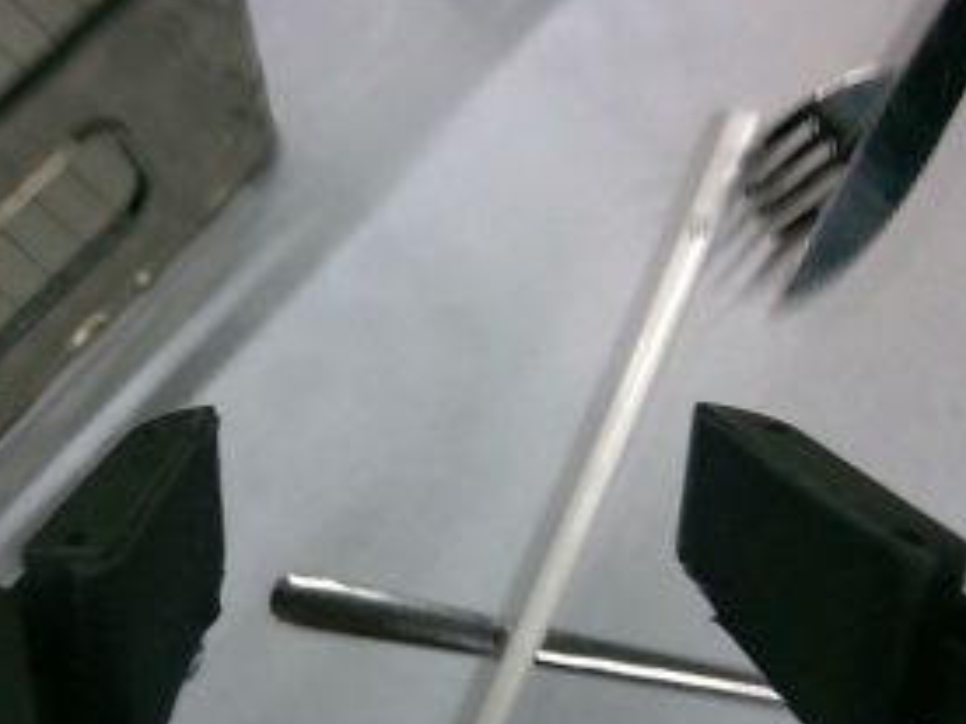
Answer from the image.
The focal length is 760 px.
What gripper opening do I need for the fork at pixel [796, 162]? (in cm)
1.7
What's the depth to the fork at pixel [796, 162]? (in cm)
17.5
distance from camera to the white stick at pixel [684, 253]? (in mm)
174
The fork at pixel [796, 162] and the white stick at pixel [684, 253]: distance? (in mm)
34
